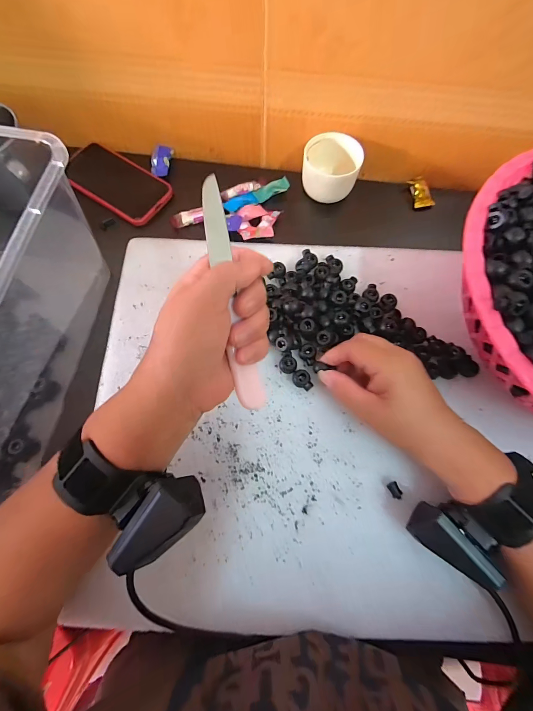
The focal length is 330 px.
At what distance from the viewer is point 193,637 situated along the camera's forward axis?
0.893 ft

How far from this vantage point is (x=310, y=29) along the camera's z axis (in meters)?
0.30

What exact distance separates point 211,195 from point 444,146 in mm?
335

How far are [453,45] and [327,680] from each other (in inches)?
21.32

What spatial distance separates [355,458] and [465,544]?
10.2 cm

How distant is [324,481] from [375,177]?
1.285ft

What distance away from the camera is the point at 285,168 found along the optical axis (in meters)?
0.44

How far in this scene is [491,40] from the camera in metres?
0.30

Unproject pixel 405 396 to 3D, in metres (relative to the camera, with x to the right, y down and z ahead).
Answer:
(0.110, 0.032, 0.258)

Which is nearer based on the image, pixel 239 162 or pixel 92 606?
pixel 92 606

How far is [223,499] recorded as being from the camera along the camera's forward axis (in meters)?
0.29

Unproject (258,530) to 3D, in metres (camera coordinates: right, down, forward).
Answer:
(-0.007, 0.154, 0.287)

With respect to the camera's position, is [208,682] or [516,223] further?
[516,223]

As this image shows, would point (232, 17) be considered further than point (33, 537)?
Yes

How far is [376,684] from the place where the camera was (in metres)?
0.23

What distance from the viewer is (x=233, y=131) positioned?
40.1 cm

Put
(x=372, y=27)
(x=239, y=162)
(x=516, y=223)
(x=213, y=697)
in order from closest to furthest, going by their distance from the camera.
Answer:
(x=213, y=697) → (x=516, y=223) → (x=372, y=27) → (x=239, y=162)

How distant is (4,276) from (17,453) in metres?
0.18

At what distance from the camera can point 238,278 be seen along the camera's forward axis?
215mm

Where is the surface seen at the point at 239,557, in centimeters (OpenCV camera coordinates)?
(-2.3, 17.4, 28.2)

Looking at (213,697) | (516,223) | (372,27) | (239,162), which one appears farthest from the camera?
(239,162)

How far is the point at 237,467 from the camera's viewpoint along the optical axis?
303 mm

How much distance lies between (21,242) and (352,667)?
0.38m
